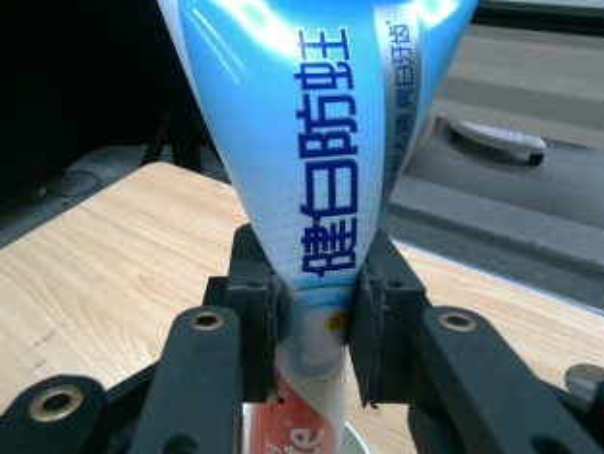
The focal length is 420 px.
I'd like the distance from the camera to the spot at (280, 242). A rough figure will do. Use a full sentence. In camera coordinates, the spot at (280, 242) has a depth of 77 mm.
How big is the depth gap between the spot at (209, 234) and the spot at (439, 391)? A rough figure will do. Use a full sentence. The camera's distance to the spot at (209, 234) is greater than its distance to the spot at (439, 391) by 397 mm.
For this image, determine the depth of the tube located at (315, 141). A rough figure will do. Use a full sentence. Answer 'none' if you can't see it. The distance from the camera to the tube located at (315, 141) is 69 mm.
